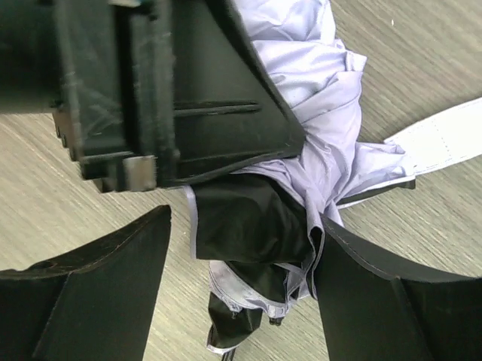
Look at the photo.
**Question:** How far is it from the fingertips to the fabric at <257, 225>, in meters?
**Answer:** 0.023 m

